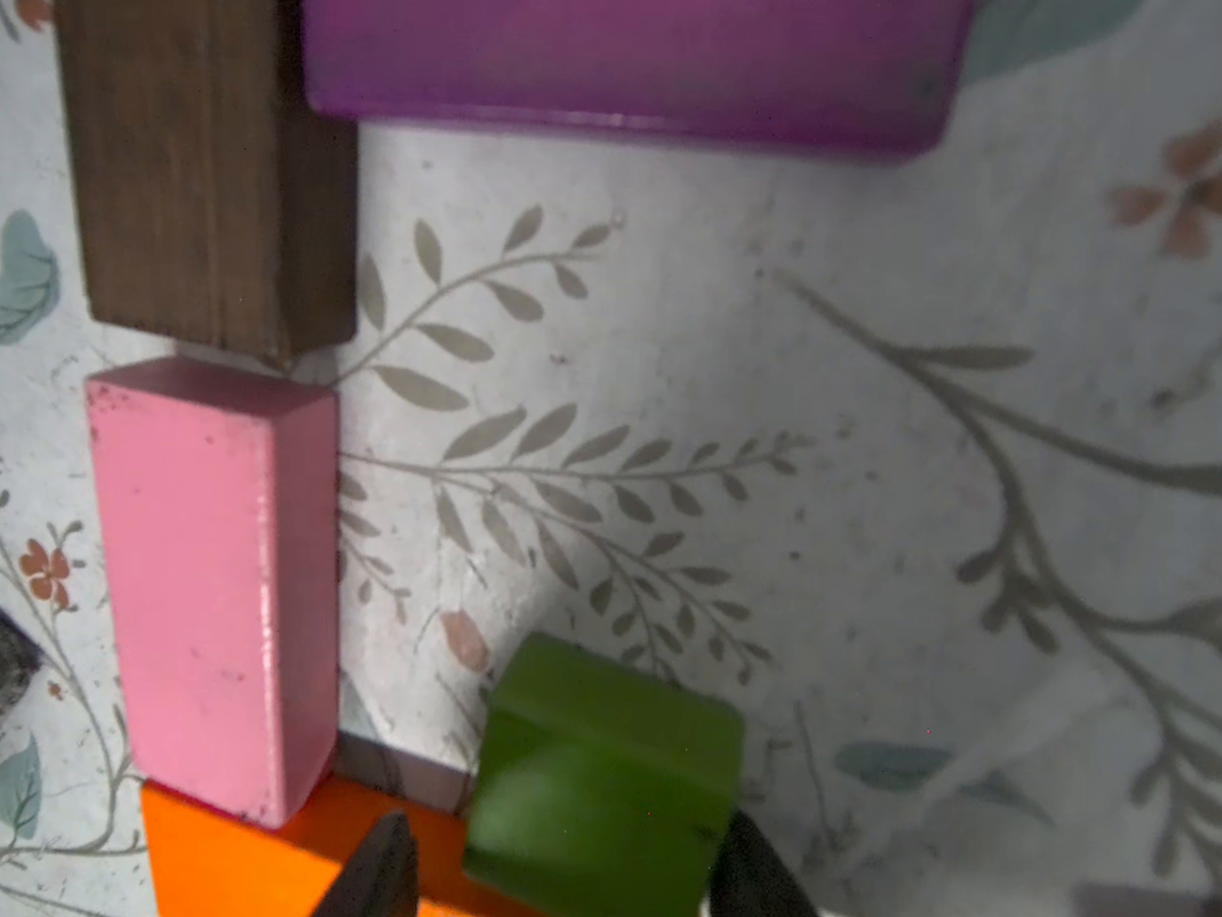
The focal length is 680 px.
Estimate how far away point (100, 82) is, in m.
0.075
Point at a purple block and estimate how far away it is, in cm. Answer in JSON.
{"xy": [724, 3], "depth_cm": 5.5}
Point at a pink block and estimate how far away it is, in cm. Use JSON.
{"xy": [211, 442], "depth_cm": 8.5}
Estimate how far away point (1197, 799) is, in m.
0.075
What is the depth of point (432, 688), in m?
0.104
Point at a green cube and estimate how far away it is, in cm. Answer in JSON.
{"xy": [610, 763], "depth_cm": 8.0}
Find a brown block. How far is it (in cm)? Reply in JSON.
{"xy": [211, 167], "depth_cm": 7.4}
